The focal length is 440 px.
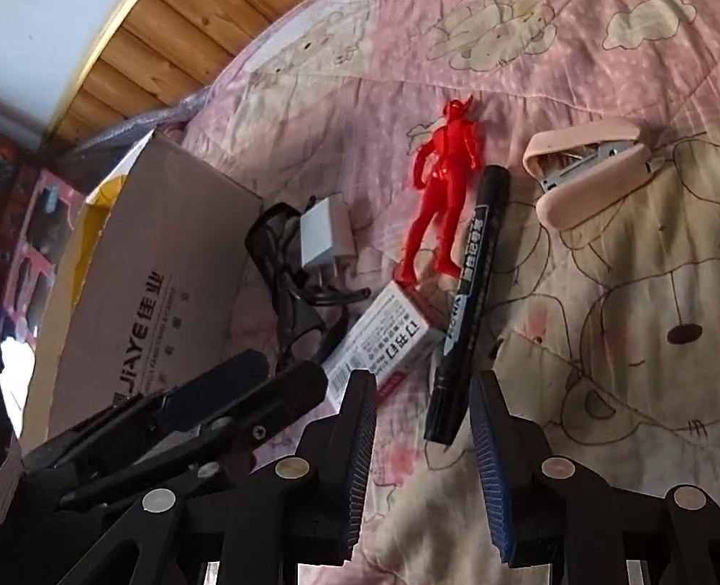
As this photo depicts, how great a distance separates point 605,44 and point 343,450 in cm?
25.3

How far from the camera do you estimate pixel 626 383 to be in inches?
5.67

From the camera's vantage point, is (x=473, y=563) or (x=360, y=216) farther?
(x=360, y=216)

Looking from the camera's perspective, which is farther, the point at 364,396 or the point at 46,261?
the point at 46,261

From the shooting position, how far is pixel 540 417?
0.158m

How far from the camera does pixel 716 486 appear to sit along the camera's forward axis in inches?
4.15

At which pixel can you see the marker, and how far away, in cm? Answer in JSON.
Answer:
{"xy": [472, 282], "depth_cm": 19.4}

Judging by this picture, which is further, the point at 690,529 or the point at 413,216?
the point at 413,216

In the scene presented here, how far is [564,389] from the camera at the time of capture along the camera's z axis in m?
0.157

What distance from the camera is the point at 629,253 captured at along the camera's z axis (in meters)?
0.159

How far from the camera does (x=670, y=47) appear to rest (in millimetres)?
168

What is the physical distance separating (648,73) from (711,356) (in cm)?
15.0

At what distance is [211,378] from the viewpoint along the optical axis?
0.190 m

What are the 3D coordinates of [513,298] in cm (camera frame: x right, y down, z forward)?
(6.9, 0.3, 19.2)

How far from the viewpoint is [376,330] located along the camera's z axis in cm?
21.8

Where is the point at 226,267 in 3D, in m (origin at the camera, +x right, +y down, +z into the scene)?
(-0.108, -0.019, 0.349)

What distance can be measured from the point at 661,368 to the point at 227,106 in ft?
1.990

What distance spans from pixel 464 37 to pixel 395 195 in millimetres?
142
